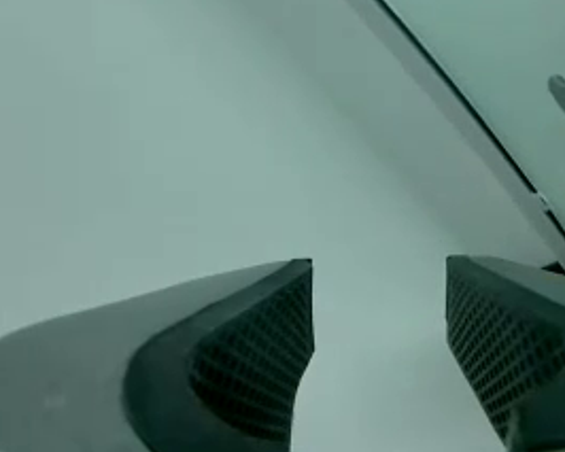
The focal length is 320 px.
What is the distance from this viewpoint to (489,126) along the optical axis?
0.738 metres

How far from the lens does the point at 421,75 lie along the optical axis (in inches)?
27.90

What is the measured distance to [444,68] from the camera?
2.263ft

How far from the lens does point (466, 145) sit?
78.6 centimetres

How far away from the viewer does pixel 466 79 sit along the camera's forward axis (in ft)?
2.238

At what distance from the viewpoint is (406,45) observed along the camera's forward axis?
0.674 m

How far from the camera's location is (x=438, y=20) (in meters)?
0.607

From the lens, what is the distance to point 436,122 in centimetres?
77.3

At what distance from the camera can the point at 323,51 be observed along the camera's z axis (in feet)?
2.494
